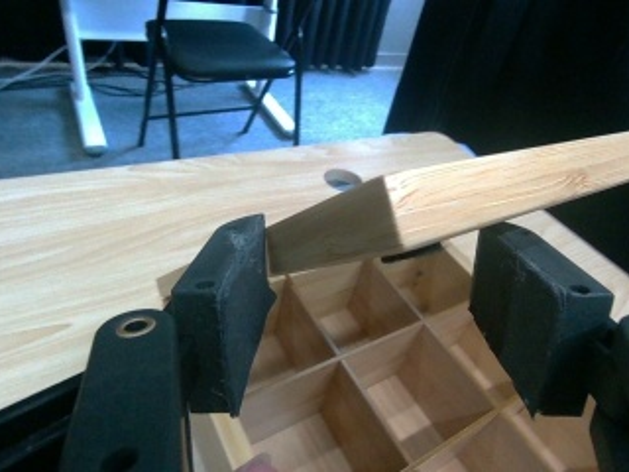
the desk @ x=63, y=246 to the divided box @ x=378, y=364 dist:
282 mm
larger camera distance the desk @ x=63, y=246 or the divided box @ x=378, y=364:
the desk
the point at x=4, y=402 → the point at x=130, y=50 length:
1914 mm
distance camera to the point at x=307, y=109:
1970 mm
the point at x=616, y=44 z-depth:
1085 mm
further back: the point at x=4, y=402 or the point at x=584, y=99:
the point at x=584, y=99
the point at x=343, y=168 distance from lens:
551 mm
nearer of the point at x=130, y=50 and the point at x=225, y=197:
the point at x=225, y=197
